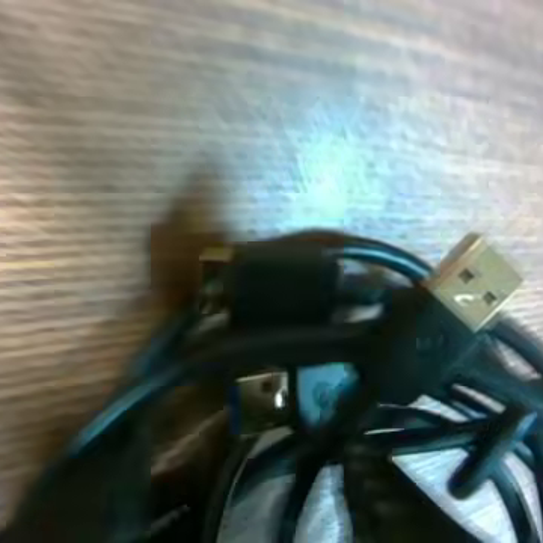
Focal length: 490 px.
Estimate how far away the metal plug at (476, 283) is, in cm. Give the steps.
Physical size ≈ 1.2 cm
Opposite edges: (448, 255), (500, 307)
Apparent size = √((500 - 448)² + (307 - 255)²) = 74 px
Distance = focal length · physical size / apparent size = 490 · 1.2 / 74 = 7.9 cm
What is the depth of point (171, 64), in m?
0.085
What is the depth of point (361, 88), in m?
0.109
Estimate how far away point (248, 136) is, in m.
0.098
